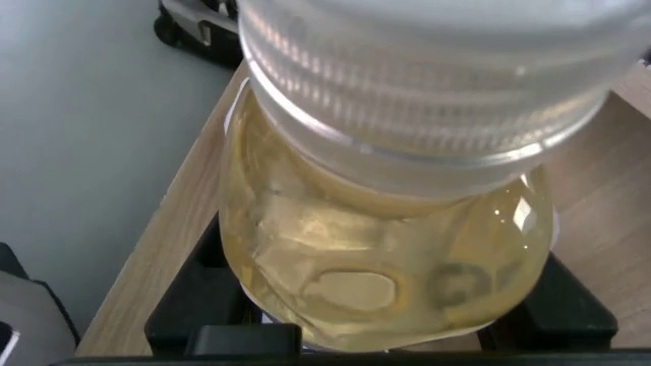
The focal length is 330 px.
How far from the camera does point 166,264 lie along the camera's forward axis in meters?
0.24

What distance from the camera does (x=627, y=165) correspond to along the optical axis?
336 mm

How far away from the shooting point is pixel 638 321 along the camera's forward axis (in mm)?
339

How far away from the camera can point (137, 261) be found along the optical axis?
238 millimetres

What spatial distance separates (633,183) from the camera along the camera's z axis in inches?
13.21

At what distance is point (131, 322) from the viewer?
0.21m

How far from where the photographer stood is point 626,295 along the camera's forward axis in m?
0.35

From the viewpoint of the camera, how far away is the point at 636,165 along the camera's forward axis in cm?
33.1

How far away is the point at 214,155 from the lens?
1.141 ft
